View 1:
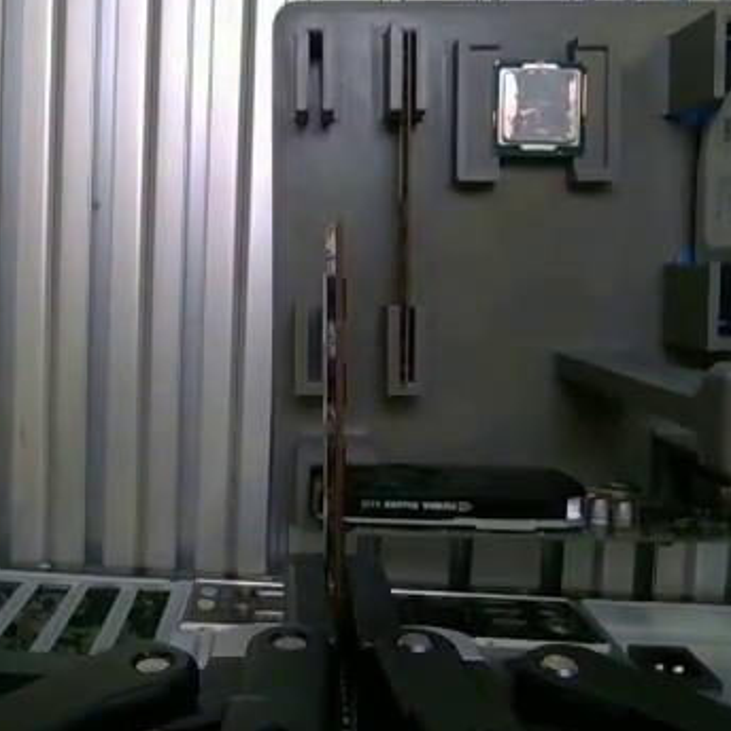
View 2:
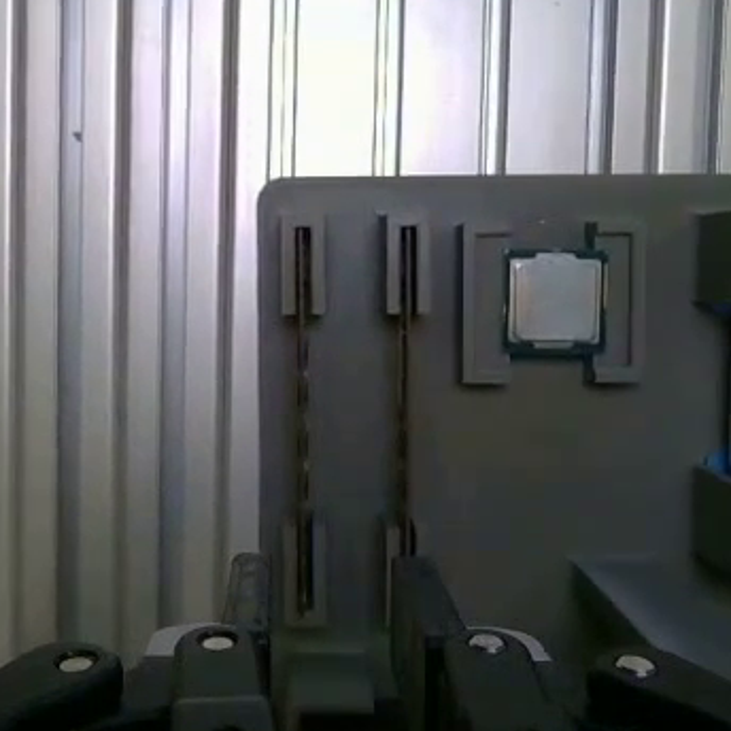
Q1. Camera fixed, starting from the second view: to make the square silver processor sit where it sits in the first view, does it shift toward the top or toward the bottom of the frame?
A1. Toward the top.

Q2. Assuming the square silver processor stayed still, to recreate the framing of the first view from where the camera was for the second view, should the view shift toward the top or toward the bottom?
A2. Toward the bottom.

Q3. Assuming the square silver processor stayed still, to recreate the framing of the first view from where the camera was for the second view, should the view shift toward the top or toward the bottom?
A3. Toward the bottom.

